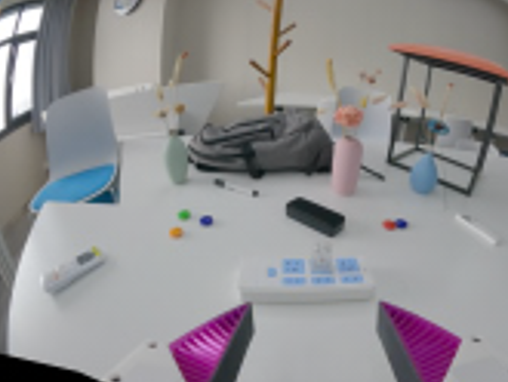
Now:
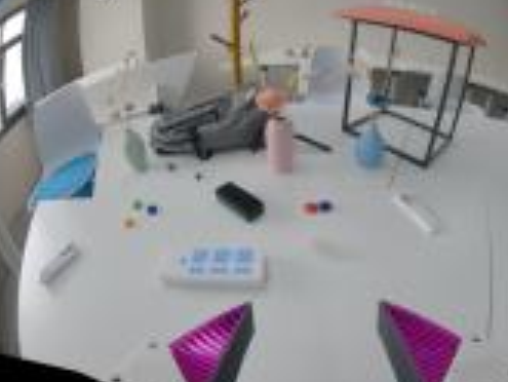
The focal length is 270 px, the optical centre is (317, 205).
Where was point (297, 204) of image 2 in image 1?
[374, 221]
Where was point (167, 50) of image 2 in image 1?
[181, 83]
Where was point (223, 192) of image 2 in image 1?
[296, 206]
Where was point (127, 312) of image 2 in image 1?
hidden
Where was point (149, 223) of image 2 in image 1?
[204, 234]
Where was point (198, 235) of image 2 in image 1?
[275, 248]
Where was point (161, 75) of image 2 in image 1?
[185, 100]
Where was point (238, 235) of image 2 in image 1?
[323, 249]
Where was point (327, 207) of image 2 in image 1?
[404, 225]
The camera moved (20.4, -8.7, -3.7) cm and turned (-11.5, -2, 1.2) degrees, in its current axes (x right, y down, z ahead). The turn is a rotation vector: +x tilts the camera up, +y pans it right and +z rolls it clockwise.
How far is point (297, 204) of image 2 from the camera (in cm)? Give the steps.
Match in image 1: (374, 221)
Lens distortion: small
Without the rotation = (374, 221) rotated by (11.5, 2, -1.2) degrees = (384, 165)
Shift in x = 384 - 297 = 87 px
Pixels from centre = 384 - 317 = 67 px
Depth = (focal length × move right - pixels from centre × move ahead) / shift = (270 × 20.4 - 67 × (-3.7)) / 87 = (5508 - (-247.9)) / 87 = 5755.9 / 87 = 66.2 cm
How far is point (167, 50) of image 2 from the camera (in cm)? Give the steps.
Match in image 1: (181, 83)
Lens distortion: too large to triangulate
Estimated depth ≈ 223.4 cm
